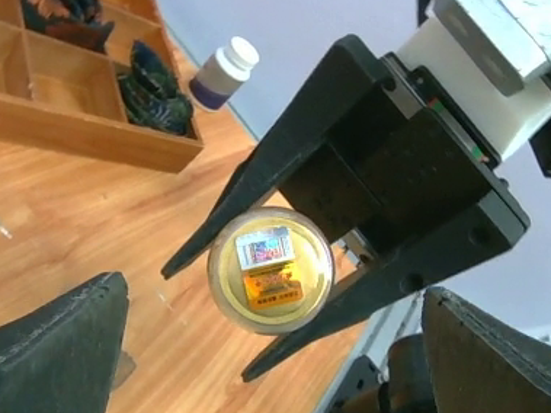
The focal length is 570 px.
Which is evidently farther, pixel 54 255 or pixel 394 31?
pixel 394 31

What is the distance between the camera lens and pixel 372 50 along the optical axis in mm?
735

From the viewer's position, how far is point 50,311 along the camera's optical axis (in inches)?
4.50

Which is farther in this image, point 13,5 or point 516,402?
point 13,5

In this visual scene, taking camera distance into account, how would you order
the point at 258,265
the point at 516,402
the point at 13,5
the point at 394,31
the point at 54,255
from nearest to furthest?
the point at 516,402 → the point at 258,265 → the point at 54,255 → the point at 13,5 → the point at 394,31

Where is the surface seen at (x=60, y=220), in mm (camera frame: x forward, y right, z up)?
(469, -178, -12)

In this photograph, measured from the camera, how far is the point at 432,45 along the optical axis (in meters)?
0.216

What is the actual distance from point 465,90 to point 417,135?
0.079 ft

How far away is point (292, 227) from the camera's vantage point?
19.4 centimetres

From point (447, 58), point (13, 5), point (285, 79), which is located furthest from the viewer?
point (285, 79)

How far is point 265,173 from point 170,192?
0.365 meters

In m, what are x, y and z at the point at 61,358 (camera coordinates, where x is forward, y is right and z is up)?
(0.105, -0.040, -0.029)

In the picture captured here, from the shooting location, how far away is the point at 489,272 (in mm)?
764

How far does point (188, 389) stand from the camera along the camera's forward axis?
460 millimetres

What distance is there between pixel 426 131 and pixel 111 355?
142 millimetres

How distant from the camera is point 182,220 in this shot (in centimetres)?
56.9

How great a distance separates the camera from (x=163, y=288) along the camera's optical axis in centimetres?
50.2

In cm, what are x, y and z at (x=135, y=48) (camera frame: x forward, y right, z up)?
(52.0, -12.7, 14.3)

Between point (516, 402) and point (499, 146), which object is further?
point (499, 146)

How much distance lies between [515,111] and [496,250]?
0.169 ft

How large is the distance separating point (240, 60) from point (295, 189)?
42.5 cm

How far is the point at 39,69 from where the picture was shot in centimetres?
53.1

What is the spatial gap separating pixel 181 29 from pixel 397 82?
0.688 meters
